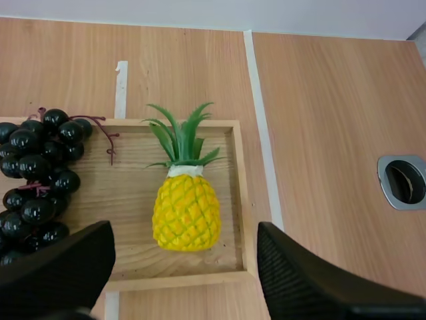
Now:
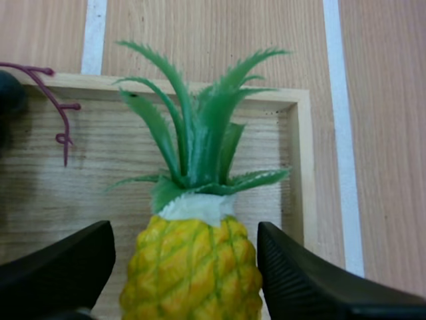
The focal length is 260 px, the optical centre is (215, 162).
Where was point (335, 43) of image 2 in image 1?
[257, 95]
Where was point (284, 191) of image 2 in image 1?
[231, 174]
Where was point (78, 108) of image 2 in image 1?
[118, 135]
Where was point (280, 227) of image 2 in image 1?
[229, 193]
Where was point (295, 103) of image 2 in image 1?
[232, 127]
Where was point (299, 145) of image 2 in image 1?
[235, 148]
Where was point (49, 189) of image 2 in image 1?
[101, 179]
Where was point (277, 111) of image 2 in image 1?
[224, 133]
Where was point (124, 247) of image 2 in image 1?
[143, 208]
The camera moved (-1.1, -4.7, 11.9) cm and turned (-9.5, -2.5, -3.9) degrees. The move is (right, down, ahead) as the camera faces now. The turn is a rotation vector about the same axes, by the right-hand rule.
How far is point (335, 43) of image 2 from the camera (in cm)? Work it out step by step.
Match in image 1: (257, 95)
Lens distortion: small
Without the rotation = (257, 95) rotated by (9.5, 2.5, 3.9) degrees = (278, 49)
Shift in x = 278 − 335 = -57 px
Pixels from centre = 278 − 215 = 63 px
Depth = (focal length × move right − pixels from centre × move ahead) / shift = (260 × (-1.1) − 63 × 11.9) / (-57) = (-286 − 749.7) / (-57) = -1035.7 / (-57) = 18.2 cm
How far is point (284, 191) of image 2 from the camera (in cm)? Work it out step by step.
Match in image 1: (231, 174)
Lens distortion: small
Without the rotation = (231, 174) rotated by (9.5, 2.5, 3.9) degrees = (243, 132)
Shift in y = 132 − 191 = -59 px
Pixels from centre = 132 − 162 = -30 px
Depth = (focal length × move down − pixels from centre × move ahead) / shift = (260 × (-4.7) − (-30) × 11.9) / (-59) = (-1222 − (-357)) / (-59) = -865 / (-59) = 14.7 cm
